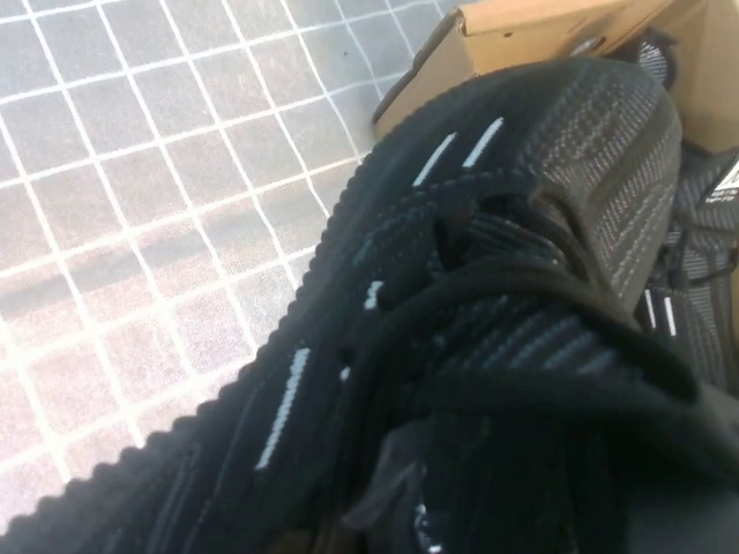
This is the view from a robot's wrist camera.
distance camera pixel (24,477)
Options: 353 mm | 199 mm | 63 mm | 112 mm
353 mm
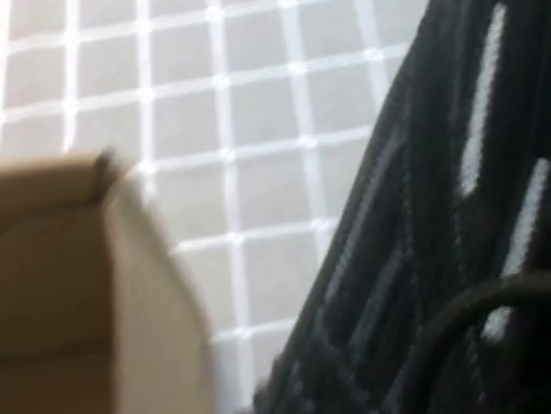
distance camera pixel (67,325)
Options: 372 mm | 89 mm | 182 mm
372 mm
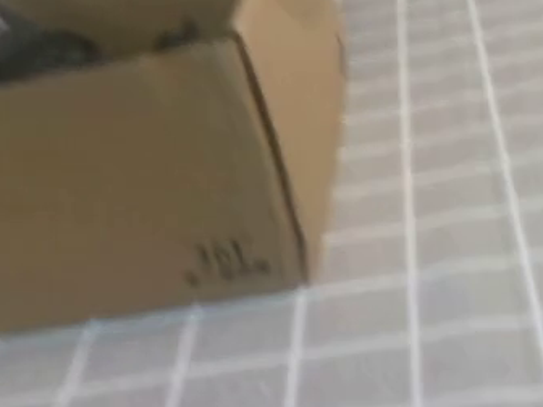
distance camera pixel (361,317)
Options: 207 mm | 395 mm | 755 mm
395 mm
